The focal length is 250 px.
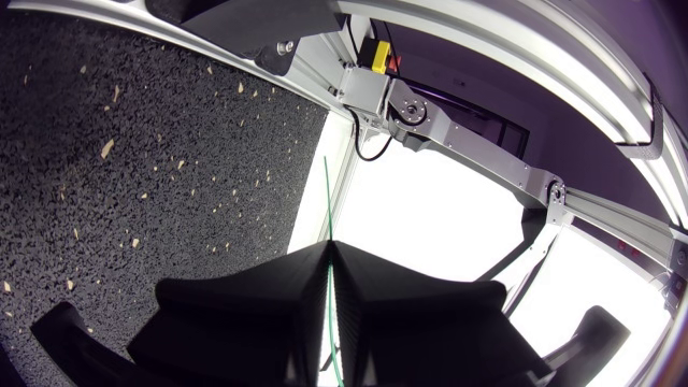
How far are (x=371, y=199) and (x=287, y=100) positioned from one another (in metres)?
0.585

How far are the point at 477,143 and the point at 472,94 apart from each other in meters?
2.714

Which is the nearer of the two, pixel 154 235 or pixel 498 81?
pixel 154 235

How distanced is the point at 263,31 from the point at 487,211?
2.713 feet

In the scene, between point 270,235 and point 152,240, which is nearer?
point 152,240

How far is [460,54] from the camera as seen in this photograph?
212.5cm

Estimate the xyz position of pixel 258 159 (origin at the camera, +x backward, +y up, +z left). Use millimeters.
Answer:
(-230, 21, 73)

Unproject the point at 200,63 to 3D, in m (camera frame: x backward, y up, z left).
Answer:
(-0.116, 0.069, 0.078)

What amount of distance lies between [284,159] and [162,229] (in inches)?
6.95

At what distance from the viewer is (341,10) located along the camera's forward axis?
0.081 metres

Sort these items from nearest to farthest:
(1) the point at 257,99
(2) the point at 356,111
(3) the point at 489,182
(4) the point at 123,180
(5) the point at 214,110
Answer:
(4) the point at 123,180 < (5) the point at 214,110 < (1) the point at 257,99 < (2) the point at 356,111 < (3) the point at 489,182

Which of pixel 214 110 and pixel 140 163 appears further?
pixel 214 110

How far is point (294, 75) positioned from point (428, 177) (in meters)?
0.641

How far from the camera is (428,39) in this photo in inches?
82.80

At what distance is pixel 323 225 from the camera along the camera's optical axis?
0.786 metres

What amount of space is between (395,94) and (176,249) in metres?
0.298

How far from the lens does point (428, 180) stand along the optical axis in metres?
0.731

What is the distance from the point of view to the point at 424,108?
0.293 metres

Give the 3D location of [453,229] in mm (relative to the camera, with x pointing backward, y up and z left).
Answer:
(-730, -159, -393)

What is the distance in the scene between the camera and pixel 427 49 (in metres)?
2.272

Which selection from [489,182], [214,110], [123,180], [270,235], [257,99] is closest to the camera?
[123,180]

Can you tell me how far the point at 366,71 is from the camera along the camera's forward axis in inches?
12.39

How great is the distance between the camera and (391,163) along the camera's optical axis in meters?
0.752
